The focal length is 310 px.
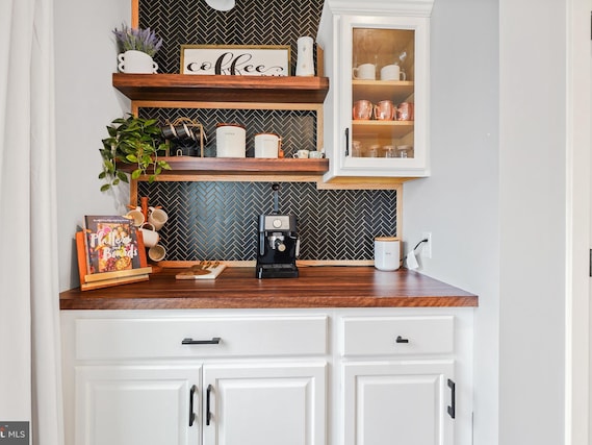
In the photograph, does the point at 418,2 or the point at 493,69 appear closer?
the point at 493,69

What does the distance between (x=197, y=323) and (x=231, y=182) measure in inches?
34.2

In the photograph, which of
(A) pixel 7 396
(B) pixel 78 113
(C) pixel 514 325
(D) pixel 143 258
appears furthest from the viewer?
(D) pixel 143 258

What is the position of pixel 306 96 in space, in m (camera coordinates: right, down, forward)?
(0.05, -0.66, 1.64)

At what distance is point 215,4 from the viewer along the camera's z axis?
53.8 inches

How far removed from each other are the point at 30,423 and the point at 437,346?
1.32 metres

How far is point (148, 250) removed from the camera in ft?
5.37

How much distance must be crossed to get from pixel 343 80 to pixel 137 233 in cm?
119

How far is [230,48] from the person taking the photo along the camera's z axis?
169cm

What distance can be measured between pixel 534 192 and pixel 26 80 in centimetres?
156

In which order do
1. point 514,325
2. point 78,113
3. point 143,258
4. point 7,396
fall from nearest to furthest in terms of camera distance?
point 7,396, point 514,325, point 78,113, point 143,258

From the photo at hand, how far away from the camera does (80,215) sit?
1.26 meters

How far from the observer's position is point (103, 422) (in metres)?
1.06

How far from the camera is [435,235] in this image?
140cm

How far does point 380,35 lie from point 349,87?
0.90ft

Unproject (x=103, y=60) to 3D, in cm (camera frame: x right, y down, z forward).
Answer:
(-87, -73, 139)

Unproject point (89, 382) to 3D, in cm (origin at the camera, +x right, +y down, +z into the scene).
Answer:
(-72, 56, 107)

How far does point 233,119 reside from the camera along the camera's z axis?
5.70 ft

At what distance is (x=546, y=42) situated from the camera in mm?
981

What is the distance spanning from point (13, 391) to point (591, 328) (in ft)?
5.56

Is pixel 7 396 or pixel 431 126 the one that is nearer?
pixel 7 396

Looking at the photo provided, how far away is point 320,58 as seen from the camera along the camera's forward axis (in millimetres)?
1721
